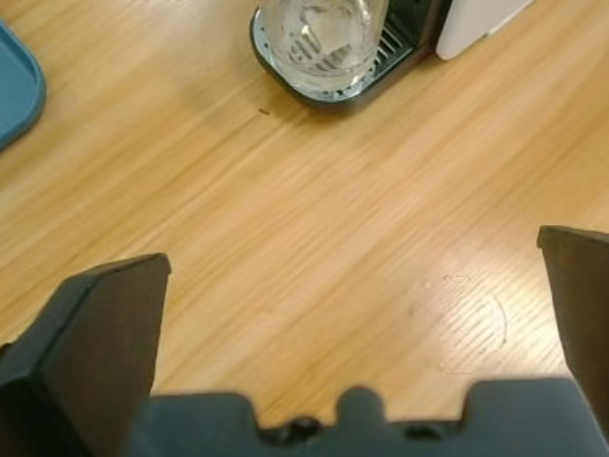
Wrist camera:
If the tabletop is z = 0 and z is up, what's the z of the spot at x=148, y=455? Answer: 22.1cm.
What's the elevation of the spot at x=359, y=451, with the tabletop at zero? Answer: 22.4cm.
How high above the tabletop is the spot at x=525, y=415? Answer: 22.3cm.
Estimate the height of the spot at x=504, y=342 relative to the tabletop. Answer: 0.0cm.
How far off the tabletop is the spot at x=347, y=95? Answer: 2.3cm.
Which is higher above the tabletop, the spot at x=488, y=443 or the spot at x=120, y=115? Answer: The spot at x=488, y=443.
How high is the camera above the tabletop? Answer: 27.7cm.
